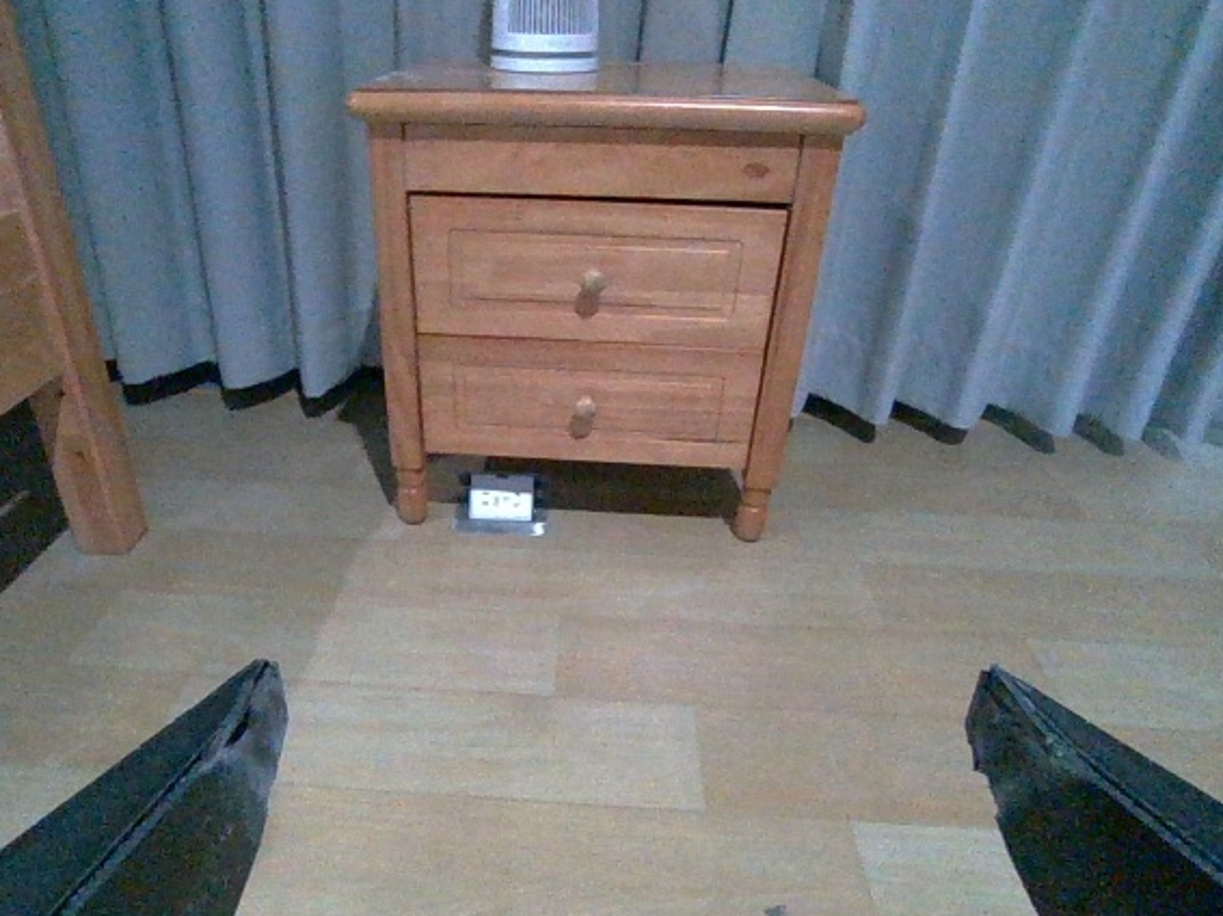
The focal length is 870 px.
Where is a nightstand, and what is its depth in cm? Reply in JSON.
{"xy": [601, 236], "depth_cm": 86.8}
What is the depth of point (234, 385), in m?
1.287
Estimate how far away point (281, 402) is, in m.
1.394
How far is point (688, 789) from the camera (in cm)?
73.7
